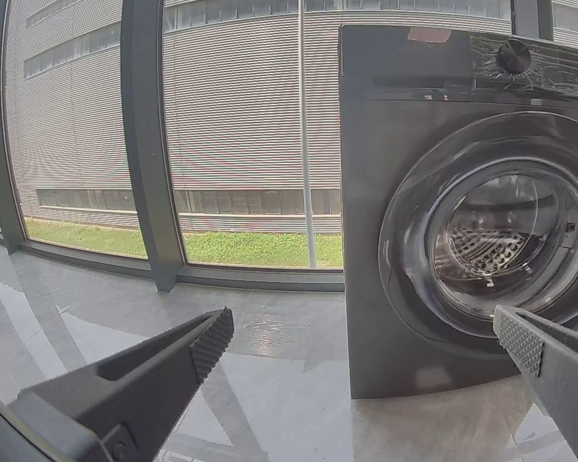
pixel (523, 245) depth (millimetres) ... 452
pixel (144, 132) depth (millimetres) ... 1028
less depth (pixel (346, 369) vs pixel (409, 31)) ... pixel (409, 31)
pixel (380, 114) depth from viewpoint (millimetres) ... 391
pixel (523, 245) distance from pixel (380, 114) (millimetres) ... 410
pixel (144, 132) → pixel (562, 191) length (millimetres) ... 1321
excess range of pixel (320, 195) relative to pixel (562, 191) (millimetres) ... 705
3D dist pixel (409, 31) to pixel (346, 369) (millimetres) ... 846
